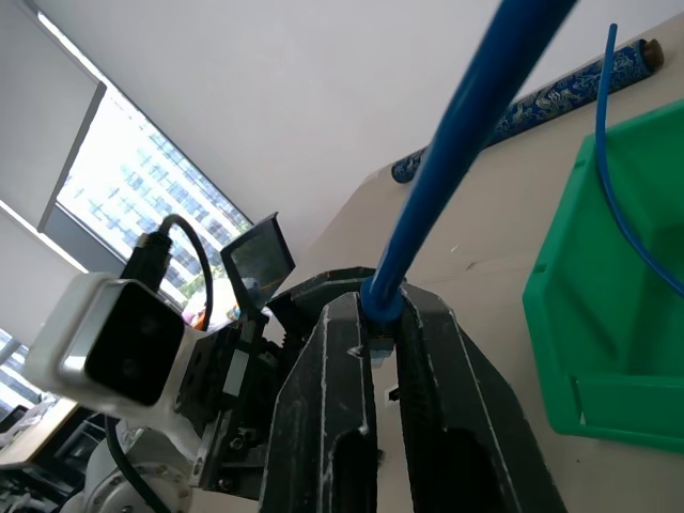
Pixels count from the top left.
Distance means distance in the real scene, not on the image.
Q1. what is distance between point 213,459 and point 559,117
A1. 52 centimeters

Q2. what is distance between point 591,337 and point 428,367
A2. 17 centimeters

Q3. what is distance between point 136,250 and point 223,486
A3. 10 centimeters

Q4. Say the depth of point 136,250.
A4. 18 centimeters

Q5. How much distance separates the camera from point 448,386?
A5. 6 centimeters

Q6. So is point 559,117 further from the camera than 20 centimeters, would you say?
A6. yes

